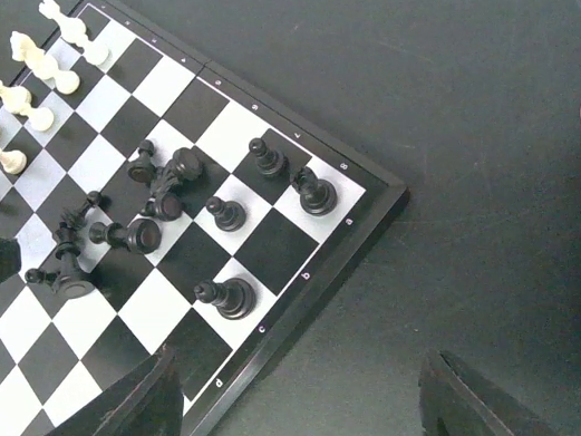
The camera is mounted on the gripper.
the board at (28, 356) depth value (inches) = 9.4
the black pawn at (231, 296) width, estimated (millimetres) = 17
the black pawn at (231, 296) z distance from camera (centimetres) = 19.9
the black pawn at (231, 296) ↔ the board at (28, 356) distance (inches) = 5.1
